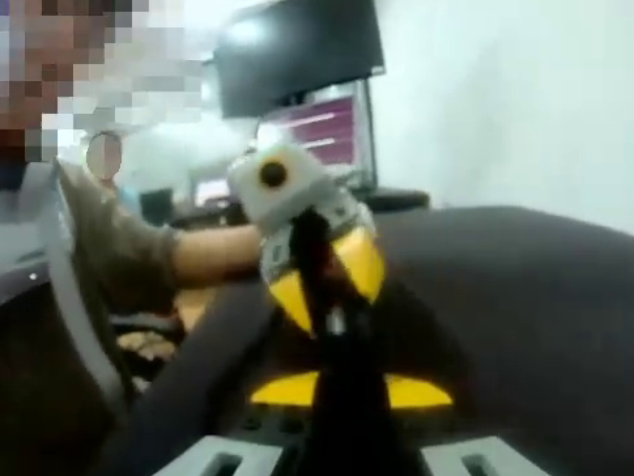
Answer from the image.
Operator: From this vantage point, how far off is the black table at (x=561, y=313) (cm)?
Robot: 14.0
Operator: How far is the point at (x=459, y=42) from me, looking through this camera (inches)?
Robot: 28.8
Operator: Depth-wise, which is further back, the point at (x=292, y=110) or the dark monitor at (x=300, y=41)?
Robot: point at (x=292, y=110)
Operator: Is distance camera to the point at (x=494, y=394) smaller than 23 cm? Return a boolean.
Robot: True
